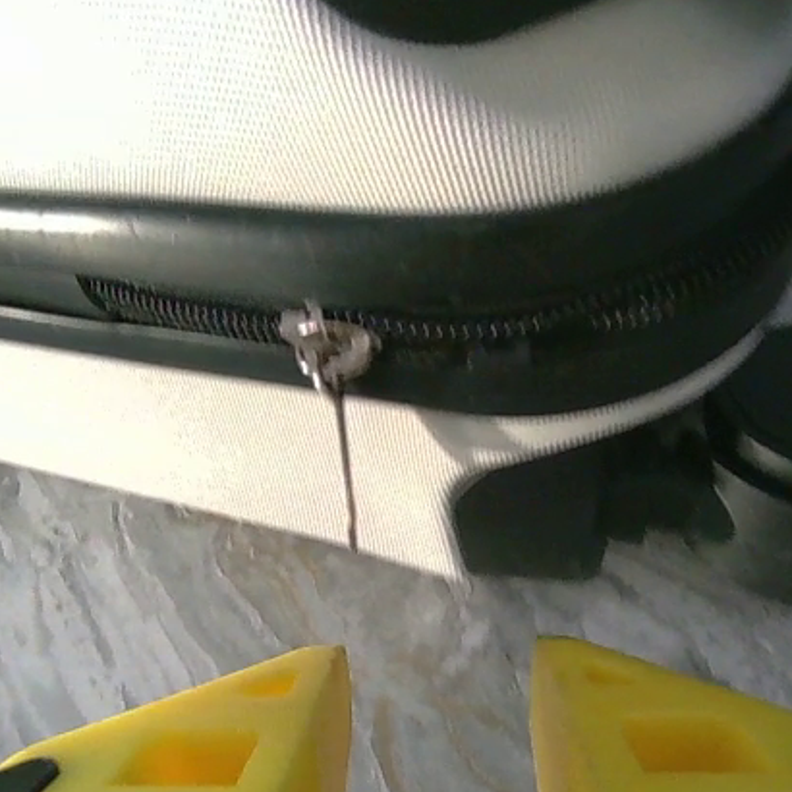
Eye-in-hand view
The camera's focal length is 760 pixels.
fingertips to the luggage @ [288, 228] = 0.063 m
